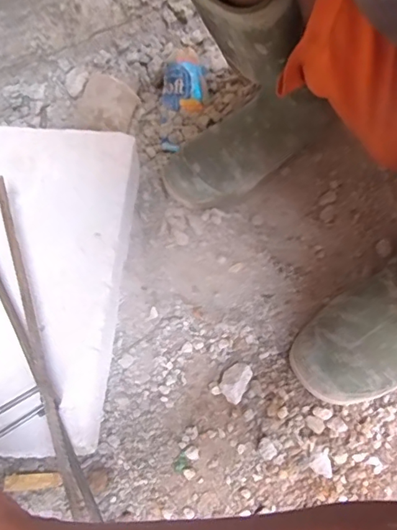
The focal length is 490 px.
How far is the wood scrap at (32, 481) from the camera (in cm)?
49.2
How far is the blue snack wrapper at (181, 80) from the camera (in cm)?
69.4
